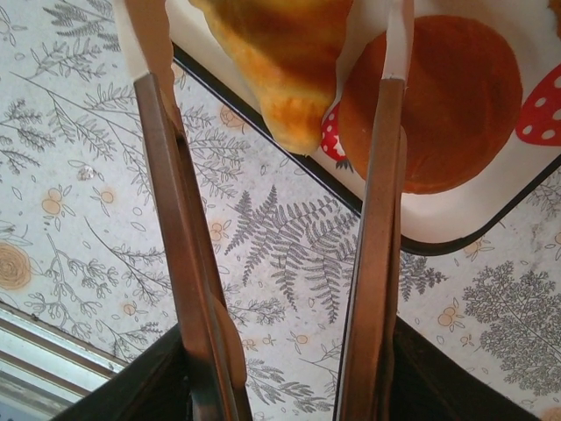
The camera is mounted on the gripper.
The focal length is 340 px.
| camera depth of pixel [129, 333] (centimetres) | 26.7 |
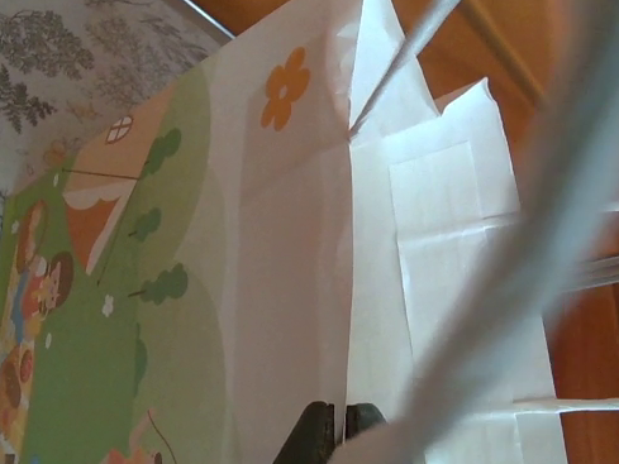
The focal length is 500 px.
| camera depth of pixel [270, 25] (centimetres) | 15.9 |
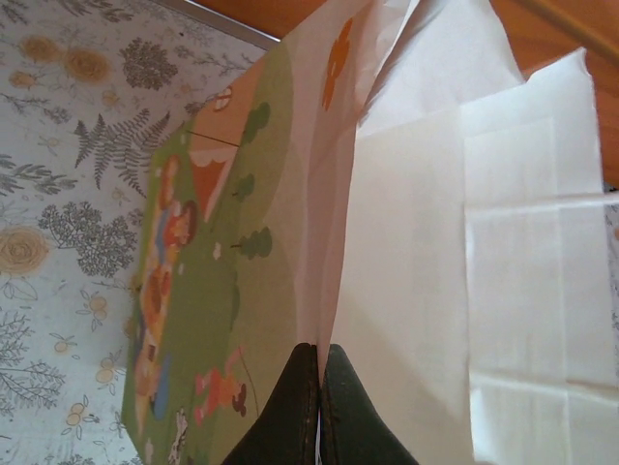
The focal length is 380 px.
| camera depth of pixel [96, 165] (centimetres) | 35.8 |
